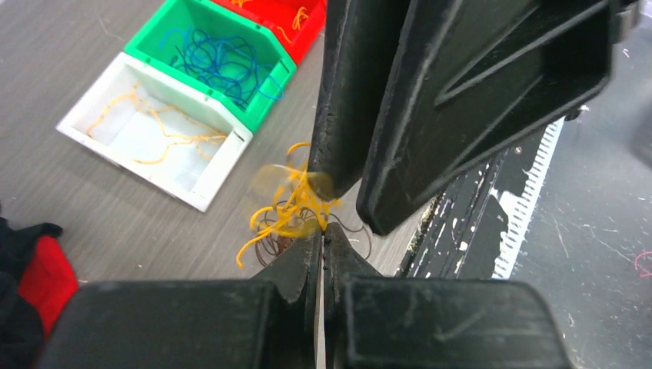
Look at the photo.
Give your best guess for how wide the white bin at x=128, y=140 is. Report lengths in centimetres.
About 12.1 centimetres
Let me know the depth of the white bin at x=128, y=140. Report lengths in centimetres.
About 45.2 centimetres
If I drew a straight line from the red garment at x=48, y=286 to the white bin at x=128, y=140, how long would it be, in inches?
About 7.9 inches
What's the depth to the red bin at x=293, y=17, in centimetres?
About 52.8 centimetres
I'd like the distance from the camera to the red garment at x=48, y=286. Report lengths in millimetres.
About 385 millimetres
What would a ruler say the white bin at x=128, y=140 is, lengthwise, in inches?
About 7.4 inches
